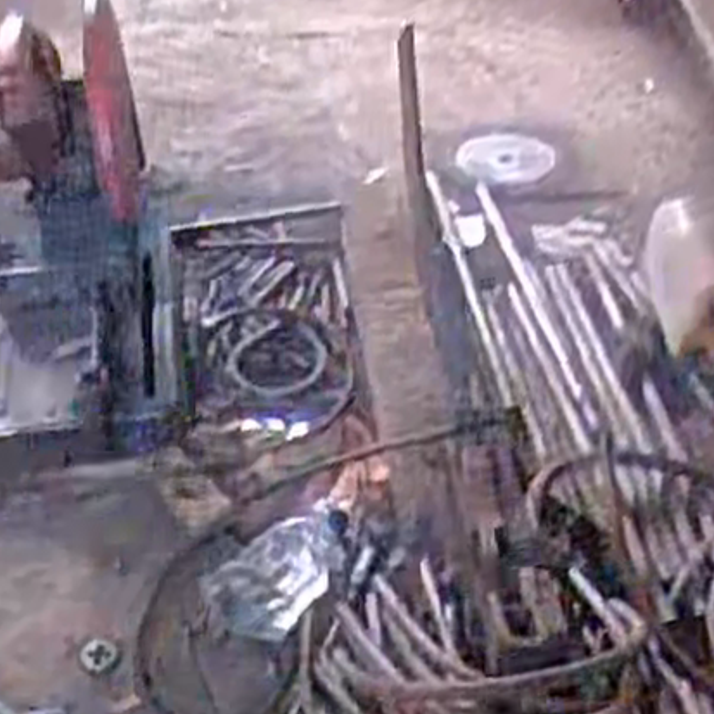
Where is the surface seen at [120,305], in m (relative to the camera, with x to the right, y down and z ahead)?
(-0.319, -0.070, 1.693)

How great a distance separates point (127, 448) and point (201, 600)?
0.809 feet

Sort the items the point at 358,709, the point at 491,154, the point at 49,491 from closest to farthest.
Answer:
the point at 358,709 < the point at 49,491 < the point at 491,154

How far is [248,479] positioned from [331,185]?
61.2 centimetres

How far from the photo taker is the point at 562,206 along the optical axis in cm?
195.6

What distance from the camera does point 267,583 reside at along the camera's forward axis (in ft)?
4.16

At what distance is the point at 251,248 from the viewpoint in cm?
177.3

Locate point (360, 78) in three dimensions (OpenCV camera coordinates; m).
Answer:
(0.002, -0.481, 2.265)

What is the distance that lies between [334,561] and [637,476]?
339 mm

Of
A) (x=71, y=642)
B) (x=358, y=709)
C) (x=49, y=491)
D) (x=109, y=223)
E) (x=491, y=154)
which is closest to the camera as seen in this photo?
(x=358, y=709)

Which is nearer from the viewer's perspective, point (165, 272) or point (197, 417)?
point (197, 417)

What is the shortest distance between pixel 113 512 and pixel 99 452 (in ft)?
0.31

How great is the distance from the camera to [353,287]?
5.149 ft

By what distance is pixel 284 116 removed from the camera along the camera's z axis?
2.10m

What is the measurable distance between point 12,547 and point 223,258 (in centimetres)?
57.3

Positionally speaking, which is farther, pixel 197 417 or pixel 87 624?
pixel 197 417

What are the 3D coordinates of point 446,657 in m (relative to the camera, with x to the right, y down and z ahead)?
(0.073, 0.245, 1.023)

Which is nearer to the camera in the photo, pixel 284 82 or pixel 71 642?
pixel 71 642

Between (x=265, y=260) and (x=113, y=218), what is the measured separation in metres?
0.23

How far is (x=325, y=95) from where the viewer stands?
2.19 metres

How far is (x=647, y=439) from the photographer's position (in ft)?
4.62

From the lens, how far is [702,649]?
124.7 cm

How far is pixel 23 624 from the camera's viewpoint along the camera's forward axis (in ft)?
4.11
